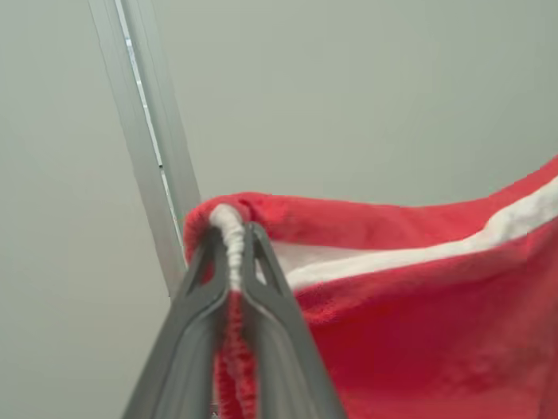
Operator: What depth would a depth sensor at the camera report for point (540, 73), in m?
Robot: 0.86 m
Operator: Estimate how far point (18, 179) lies from point (1, 186) in the physical scene. Measure in m.
Robot: 0.02 m
Operator: Could you estimate how far point (277, 167) is from the camera, in m?
Robot: 0.60 m
Operator: how much behind point (1, 186) is point (270, 56)
Measure in m.
Robot: 0.16 m
Operator: Can you estimate how far point (470, 104) is from point (270, 56), in m?
Robot: 0.41 m
Operator: At what distance from the camera does point (122, 300) appear, in m?
Robot: 0.49 m
Operator: Point (18, 179) — depth, in m?
Robot: 0.43 m
